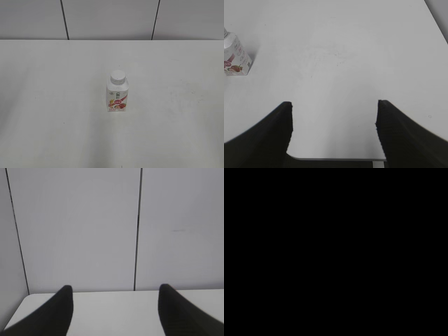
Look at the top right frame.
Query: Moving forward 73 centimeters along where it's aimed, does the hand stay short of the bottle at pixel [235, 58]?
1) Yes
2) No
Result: 2
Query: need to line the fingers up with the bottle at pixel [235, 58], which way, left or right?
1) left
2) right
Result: 1
